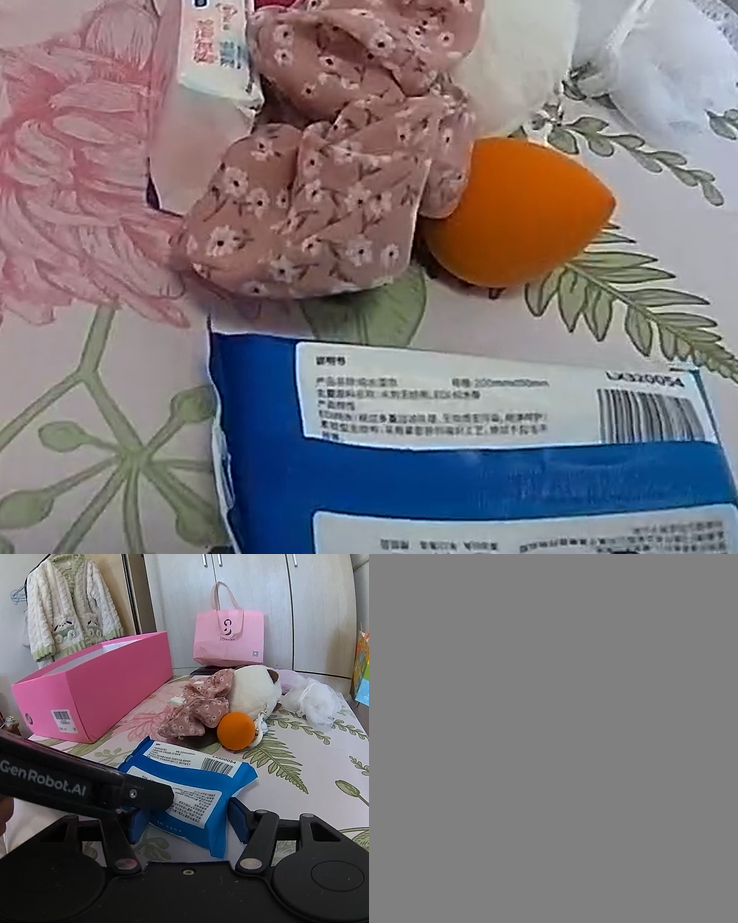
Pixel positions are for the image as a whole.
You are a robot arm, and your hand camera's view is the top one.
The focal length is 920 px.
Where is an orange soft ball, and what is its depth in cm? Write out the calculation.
Pixel: (520, 211)
Edges: (471, 288), (563, 154)
Size in pixels = √((563 − 471)² + (288 − 154)²) = 163 px
Physical size ≈ 4.3 cm
Distance = focal length × physical size / size in pixels = 920 × 4.3 / 163 = 24.3 cm
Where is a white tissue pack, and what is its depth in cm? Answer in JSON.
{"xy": [200, 79], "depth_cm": 21.1}
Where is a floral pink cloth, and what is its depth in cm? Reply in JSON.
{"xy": [337, 139], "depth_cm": 20.2}
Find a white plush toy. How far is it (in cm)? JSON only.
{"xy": [520, 5], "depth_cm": 24.5}
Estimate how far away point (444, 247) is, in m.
0.24
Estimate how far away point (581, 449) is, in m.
0.18
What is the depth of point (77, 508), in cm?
17.5
